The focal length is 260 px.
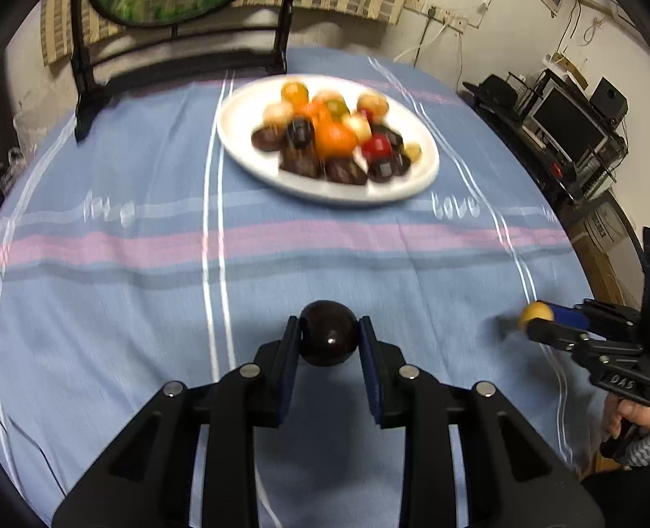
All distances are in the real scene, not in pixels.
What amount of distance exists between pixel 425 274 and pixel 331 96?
0.772 ft

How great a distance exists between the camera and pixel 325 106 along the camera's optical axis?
24.3 centimetres

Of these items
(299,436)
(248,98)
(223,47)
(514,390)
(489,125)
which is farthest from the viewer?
(489,125)

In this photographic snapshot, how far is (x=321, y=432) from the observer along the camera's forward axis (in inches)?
5.52

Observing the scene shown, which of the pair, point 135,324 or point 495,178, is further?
point 495,178

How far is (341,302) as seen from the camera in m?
0.189

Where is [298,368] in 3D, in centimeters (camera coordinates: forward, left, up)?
(16.0, 1.8, -6.9)

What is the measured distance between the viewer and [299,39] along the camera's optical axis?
722 millimetres

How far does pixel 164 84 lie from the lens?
287mm

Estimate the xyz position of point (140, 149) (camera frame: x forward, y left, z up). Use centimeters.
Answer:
(21.9, 21.6, 13.1)

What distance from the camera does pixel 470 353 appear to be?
0.602 ft

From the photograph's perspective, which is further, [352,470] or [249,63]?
[249,63]

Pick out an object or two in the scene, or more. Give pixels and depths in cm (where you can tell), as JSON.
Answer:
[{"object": "dark round fruit", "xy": [328, 333], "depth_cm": 11.3}, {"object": "white plate", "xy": [245, 151]}, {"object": "striped blue tablecloth", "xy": [119, 306], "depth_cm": 14.5}]

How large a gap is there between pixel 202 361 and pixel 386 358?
0.405 ft

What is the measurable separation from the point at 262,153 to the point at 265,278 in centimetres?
13.4

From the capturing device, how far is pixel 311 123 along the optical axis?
0.217m

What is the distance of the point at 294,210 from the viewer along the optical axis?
219 mm

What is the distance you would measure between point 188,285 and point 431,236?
21.8cm
